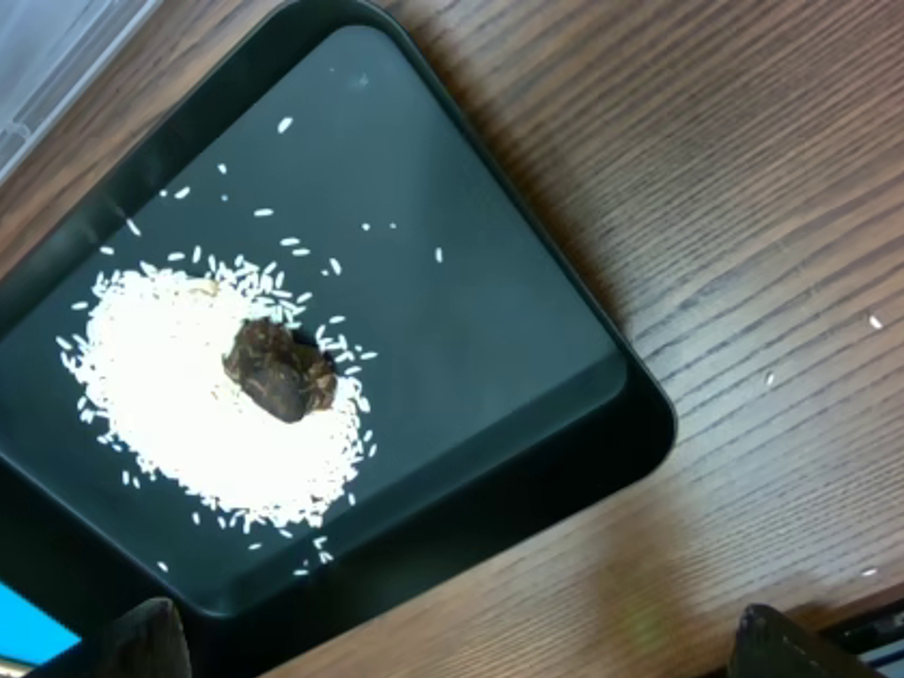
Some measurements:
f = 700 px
Query: how much do we shift the wrist sideways to center the fingers on the black tray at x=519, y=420
Result: 26 millimetres right
Query: In the approach direction, what's the distance between the fingertips and the black tray?
Result: 184 millimetres
